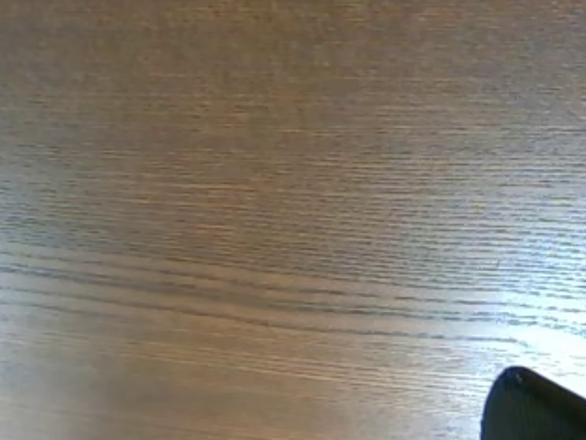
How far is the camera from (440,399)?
29.5 centimetres

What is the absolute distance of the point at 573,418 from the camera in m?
0.083

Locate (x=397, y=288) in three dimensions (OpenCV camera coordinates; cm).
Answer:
(4.3, 2.8, 27.0)

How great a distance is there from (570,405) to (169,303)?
0.220 metres

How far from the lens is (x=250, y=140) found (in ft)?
0.799

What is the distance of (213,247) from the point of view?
0.880 ft

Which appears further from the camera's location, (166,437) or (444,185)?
(166,437)

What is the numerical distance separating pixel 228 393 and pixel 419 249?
0.121 meters

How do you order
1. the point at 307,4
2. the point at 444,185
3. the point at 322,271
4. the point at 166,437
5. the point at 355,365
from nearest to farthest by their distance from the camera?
the point at 307,4
the point at 444,185
the point at 322,271
the point at 355,365
the point at 166,437

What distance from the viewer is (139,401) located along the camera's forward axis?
0.315m

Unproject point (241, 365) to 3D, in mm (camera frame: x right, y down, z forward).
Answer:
(-26, 69, 297)

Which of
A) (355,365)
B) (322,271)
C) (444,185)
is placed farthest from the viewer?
(355,365)

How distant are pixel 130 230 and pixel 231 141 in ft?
0.212

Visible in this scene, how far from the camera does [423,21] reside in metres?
0.218

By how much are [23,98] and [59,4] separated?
45mm

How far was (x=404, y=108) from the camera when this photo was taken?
233 millimetres

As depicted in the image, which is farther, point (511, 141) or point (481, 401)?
point (481, 401)

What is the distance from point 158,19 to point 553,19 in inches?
5.46

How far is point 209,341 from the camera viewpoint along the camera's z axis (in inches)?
11.52

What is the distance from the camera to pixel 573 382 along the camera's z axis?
0.932 feet

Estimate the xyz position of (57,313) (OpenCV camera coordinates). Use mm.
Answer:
(-117, 47, 294)

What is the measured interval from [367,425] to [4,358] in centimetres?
18.9
